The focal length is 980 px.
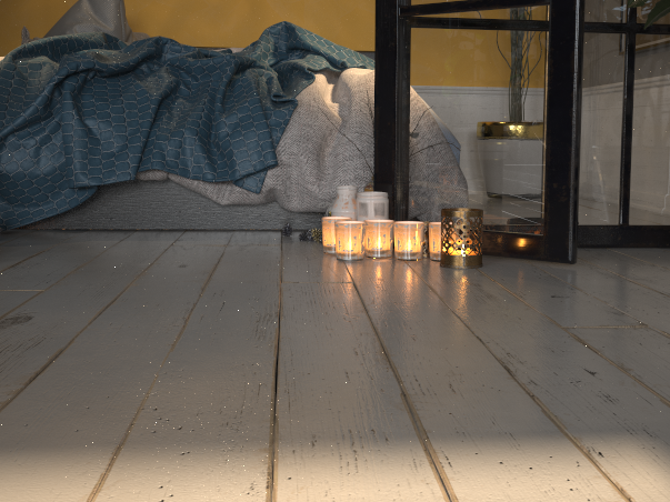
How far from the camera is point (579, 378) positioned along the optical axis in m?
1.29

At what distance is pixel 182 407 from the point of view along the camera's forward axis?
117 centimetres

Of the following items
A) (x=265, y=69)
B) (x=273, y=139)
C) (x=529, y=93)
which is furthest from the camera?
(x=265, y=69)

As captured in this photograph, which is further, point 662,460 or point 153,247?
point 153,247

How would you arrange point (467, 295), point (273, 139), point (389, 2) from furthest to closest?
point (273, 139) > point (389, 2) > point (467, 295)

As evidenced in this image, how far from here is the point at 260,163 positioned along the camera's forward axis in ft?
10.1

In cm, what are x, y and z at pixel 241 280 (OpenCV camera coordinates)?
(-20, 6, 218)

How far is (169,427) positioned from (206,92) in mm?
2294

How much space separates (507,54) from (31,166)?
4.99ft

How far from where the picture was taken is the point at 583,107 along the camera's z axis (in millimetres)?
2785

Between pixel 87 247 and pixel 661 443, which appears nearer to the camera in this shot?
pixel 661 443

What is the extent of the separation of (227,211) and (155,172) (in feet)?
0.91

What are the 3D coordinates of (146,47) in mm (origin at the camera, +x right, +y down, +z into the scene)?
(-627, -680, 3335)

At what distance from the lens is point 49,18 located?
5.26 metres

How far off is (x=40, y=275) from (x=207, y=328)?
74 cm

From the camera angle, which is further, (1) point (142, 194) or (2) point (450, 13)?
(1) point (142, 194)

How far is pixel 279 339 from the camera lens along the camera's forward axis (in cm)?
156

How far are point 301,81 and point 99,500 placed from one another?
2.56 meters

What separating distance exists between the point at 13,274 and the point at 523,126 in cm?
126

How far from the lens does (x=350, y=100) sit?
10.6ft

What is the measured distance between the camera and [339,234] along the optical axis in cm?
250

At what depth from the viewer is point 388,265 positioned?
7.95 feet

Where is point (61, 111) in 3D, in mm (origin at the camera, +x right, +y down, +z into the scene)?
(-843, -433, 3123)
